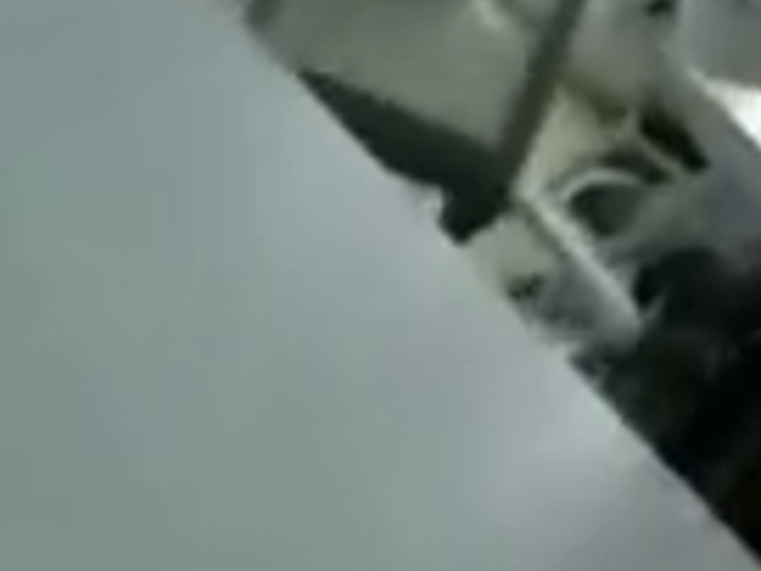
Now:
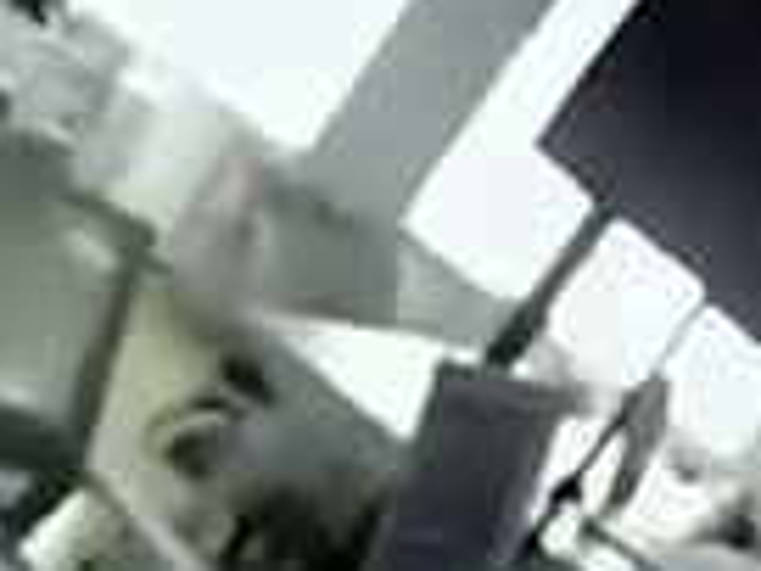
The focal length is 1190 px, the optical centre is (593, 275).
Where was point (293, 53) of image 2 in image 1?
out of view
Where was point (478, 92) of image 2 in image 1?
out of view
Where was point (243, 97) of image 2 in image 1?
out of view
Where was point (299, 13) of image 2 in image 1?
out of view
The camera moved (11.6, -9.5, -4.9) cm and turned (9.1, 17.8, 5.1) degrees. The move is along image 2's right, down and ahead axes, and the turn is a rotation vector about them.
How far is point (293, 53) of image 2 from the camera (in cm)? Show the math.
Match in image 1: out of view, so can't triangulate
Estimated depth ≈ 498.3 cm
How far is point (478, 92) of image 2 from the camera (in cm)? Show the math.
Match in image 1: out of view, so can't triangulate
Estimated depth ≈ 489.5 cm
